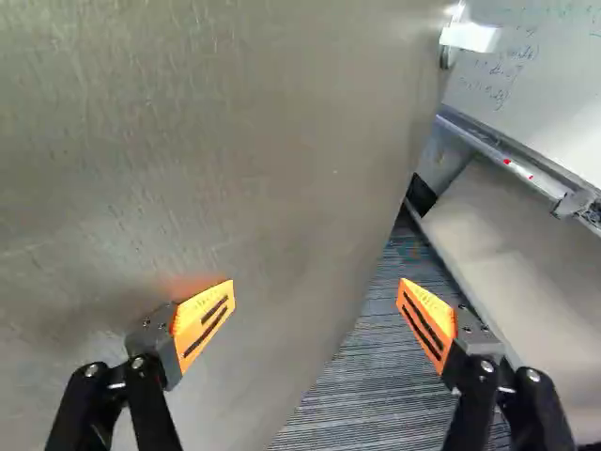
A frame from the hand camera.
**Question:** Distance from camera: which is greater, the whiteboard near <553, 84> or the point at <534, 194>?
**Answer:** the point at <534, 194>

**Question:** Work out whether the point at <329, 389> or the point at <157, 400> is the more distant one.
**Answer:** the point at <329, 389>

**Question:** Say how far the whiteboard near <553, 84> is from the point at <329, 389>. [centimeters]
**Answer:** around 126.7 cm

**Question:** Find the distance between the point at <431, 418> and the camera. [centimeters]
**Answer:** around 80.0 cm

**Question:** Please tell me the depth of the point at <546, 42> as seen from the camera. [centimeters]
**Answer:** around 66.1 cm

